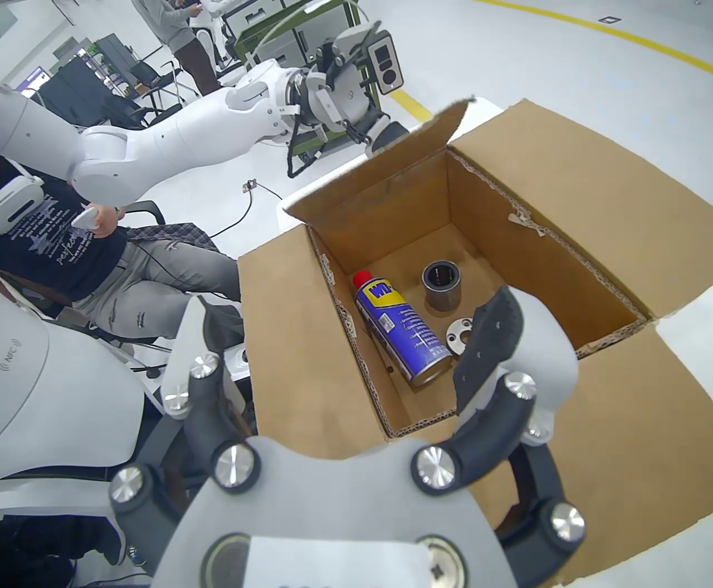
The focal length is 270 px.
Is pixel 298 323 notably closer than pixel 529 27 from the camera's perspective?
Yes

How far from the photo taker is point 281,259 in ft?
1.23

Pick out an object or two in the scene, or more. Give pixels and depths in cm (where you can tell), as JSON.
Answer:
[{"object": "small round flange", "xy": [459, 335], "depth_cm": 36.5}, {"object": "blue spray can", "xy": [402, 329], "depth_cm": 35.5}, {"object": "dark metal cylinder", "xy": [441, 286]}]

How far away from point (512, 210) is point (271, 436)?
0.35m

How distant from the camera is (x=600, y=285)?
21.6 cm

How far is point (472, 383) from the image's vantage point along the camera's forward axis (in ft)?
0.27

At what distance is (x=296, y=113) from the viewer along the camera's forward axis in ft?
1.10

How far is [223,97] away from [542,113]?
1.431 feet

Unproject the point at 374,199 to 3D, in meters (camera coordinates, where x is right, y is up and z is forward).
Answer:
(0.042, 0.129, 0.395)

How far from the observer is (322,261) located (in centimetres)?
35.5

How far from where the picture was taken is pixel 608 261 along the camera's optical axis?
0.21 metres

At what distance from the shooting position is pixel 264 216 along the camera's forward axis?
166.3 cm

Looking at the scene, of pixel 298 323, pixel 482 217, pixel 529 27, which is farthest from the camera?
pixel 529 27

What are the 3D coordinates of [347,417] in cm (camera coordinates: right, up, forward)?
(0.1, -11.9, 24.1)

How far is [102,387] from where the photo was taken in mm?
362

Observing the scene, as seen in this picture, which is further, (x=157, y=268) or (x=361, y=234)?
(x=157, y=268)

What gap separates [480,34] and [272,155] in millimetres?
2092

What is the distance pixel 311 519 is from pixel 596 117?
2.06 metres
